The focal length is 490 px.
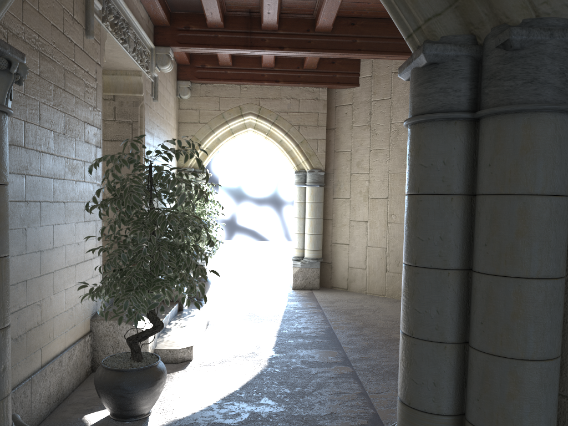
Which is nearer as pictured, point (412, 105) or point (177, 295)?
point (412, 105)

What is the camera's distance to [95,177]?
3591mm

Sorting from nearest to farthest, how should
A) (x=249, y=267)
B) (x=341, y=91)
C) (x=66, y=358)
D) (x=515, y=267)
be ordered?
1. (x=515, y=267)
2. (x=66, y=358)
3. (x=341, y=91)
4. (x=249, y=267)

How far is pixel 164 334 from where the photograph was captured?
4.19m

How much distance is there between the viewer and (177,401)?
3.08 meters

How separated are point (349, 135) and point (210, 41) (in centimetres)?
254

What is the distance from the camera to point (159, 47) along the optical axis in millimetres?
5351

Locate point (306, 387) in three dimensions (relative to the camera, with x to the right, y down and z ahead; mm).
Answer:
(154, 1037, 3361)

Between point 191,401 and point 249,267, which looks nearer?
point 191,401

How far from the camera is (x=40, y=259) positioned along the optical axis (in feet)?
8.91

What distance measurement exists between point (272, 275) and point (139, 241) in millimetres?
6153

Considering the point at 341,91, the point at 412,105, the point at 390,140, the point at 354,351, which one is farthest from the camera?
the point at 341,91

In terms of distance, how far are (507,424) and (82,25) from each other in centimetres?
335

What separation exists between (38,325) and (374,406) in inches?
79.9

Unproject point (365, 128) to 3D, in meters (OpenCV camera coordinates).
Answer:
(1.14, -1.51, 6.92)

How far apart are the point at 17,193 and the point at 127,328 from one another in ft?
4.66

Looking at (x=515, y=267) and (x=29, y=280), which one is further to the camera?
(x=29, y=280)

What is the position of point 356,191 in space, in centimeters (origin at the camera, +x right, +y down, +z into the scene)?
(105, -63, 704)

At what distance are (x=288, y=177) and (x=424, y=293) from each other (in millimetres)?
7543

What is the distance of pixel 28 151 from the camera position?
2549mm

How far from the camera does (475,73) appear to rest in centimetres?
149

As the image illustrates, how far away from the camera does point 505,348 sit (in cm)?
140

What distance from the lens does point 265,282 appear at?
781cm
